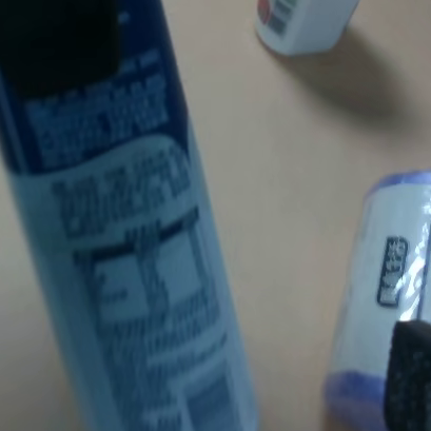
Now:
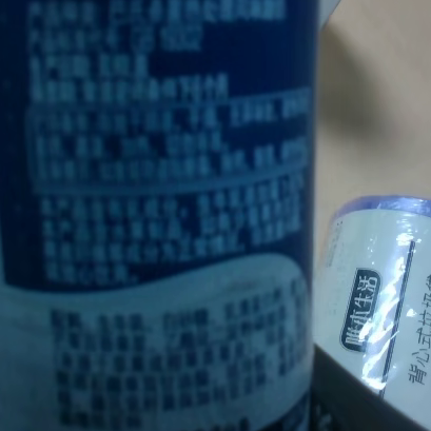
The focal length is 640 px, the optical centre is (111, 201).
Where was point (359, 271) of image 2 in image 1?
[389, 239]
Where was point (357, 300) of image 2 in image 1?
[388, 264]
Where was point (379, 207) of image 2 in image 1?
[403, 182]
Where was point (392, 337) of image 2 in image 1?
[422, 293]
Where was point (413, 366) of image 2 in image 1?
out of view
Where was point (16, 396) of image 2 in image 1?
moved
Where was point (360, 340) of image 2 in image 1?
[393, 298]
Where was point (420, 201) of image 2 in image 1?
out of view
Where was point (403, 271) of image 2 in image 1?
[427, 235]
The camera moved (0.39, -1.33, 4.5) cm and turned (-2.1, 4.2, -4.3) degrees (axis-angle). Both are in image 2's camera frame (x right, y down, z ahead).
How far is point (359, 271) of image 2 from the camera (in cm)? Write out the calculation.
Same point in image 1: (389, 239)
Lens distortion: small
With the camera's turn undone = (389, 239) rotated by (2.1, -4.2, 4.3) degrees = (332, 233)
Disparity in y = 233 − 271 = -38 px
Pixels from centre = 233 − 201 = 32 px
Depth = (focal length × move down − pixels from centre × move ahead) ÷ disparity = (640 × (-1.33) − 32 × 4.5) ÷ (-38) = (-851.2 − 144) ÷ (-38) = -995.2 ÷ (-38) = 26.2 cm
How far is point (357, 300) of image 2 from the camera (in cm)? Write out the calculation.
Same point in image 1: (388, 264)
Lens distortion: small
With the camera's turn undone = (388, 264) rotated by (2.1, -4.2, 4.3) degrees = (329, 257)
Disparity in y = 257 − 300 = -43 px
Pixels from centre = 257 − 201 = 56 px
Depth = (focal length × move down − pixels from centre × move ahead) ÷ disparity = (640 × (-1.33) − 56 × 4.5) ÷ (-43) = (-851.2 − 252) ÷ (-43) = -1103.2 ÷ (-43) = 25.7 cm
